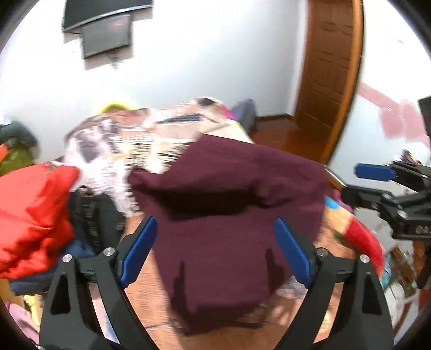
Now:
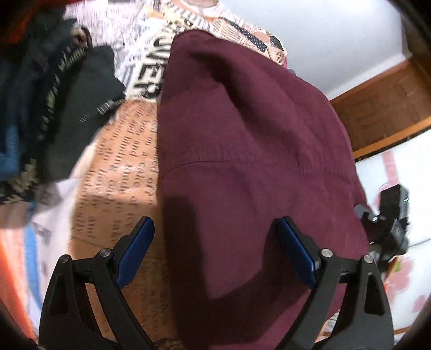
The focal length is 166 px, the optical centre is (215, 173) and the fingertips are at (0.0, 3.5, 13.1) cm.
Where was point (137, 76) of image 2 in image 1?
[126, 204]
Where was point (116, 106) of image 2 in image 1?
[124, 224]
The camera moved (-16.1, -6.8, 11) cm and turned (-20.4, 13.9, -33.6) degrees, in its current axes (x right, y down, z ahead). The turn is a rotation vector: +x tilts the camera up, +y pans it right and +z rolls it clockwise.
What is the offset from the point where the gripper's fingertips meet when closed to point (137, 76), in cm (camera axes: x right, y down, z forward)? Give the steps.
Same point in image 1: (126, 204)
Lens distortion: too large to triangulate
Depth ≈ 15.6 cm
Right of the camera ≈ -9.3 cm
Down from the camera ≈ -11.6 cm
From the fingertips = (right, down, depth) - fingertips = (-9.3, -11.6, 15.6) - (0.0, 3.5, 13.1) = (-9.3, -15.1, 2.5) cm
Is that point where the fingertips would close? no
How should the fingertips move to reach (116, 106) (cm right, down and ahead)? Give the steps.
Same point in image 1: (124, 224)
Lens distortion: too large to triangulate
Depth ≈ 13.5 cm
Right of the camera ≈ -10.0 cm
Down from the camera ≈ -6.7 cm
From the fingertips = (right, down, depth) - fingertips = (-10.0, -6.7, 13.5) - (0.0, 3.5, 13.1) = (-10.0, -10.2, 0.4) cm
Is that point where the fingertips would close? no
